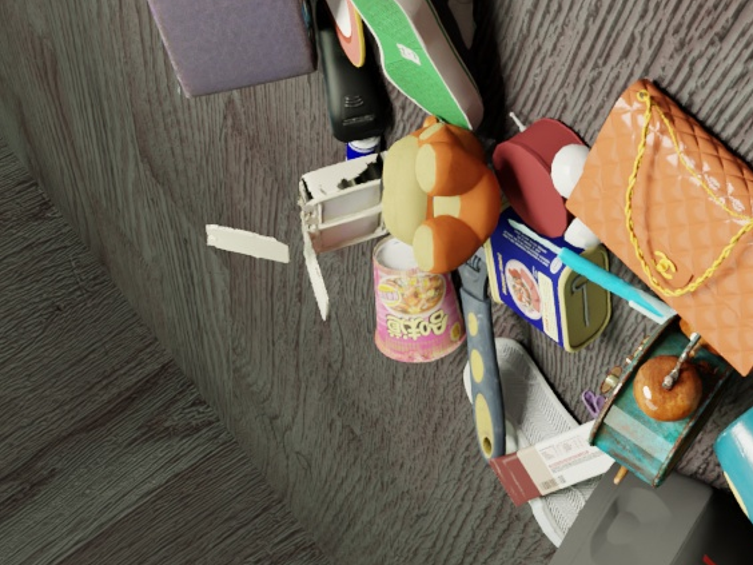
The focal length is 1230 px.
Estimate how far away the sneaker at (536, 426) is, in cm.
123.6
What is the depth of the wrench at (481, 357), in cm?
114.7
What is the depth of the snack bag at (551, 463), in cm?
114.7
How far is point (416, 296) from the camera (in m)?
1.201
